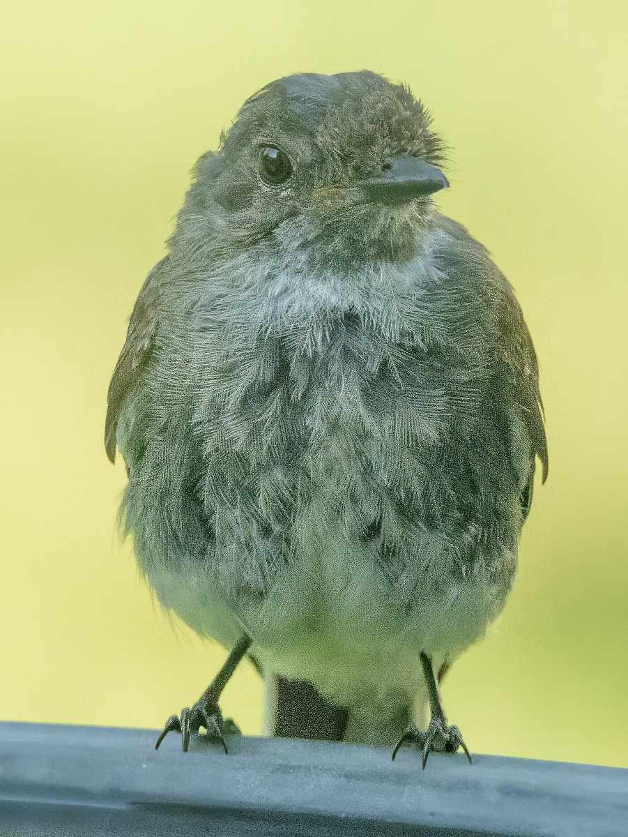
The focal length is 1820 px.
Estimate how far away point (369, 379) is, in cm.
26.9
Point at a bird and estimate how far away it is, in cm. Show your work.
Location: (326, 417)
Opposite edges: (316, 75), (341, 738)
Apparent span = √((341 − 316)² + (738 − 75)²) = 663 px
True span ≈ 10.0 cm
Distance = focal length × true span ÷ apparent span = 1820 × 10.0 ÷ 663 = 27.5 cm
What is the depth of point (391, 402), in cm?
26.8
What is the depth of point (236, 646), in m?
0.30
